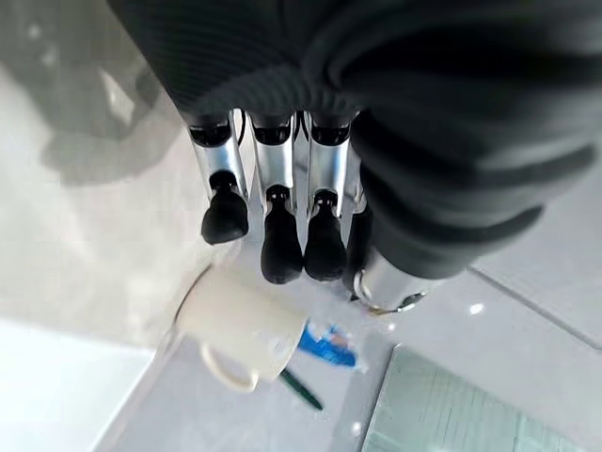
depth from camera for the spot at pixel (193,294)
roughly 327 mm
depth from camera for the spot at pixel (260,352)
roughly 328 mm
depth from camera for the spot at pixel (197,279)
roughly 330 mm
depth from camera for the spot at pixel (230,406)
roughly 426 mm
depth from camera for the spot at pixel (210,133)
roughly 114 mm
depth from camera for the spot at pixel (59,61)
roughly 75 mm
